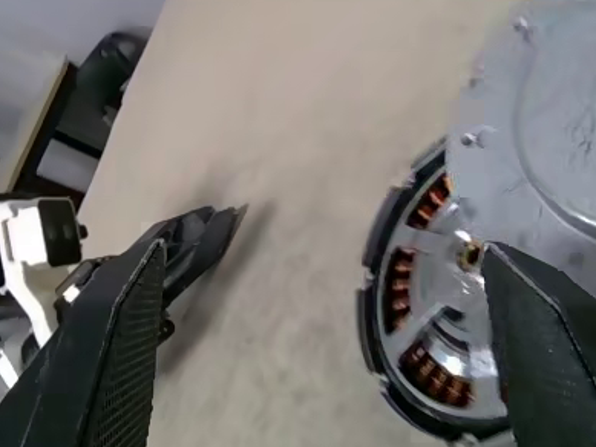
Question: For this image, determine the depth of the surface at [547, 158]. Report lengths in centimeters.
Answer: The camera is 12.1 cm from the surface at [547, 158].

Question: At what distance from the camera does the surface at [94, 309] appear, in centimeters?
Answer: The depth is 8.0 cm.

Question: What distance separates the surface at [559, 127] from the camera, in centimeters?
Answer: Roughly 12.1 cm from the viewpoint.

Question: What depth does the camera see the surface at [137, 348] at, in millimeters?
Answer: Approximately 85 mm.

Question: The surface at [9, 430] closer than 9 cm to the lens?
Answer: Yes

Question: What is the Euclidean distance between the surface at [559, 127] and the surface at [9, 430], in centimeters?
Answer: The distance is about 10.8 cm.

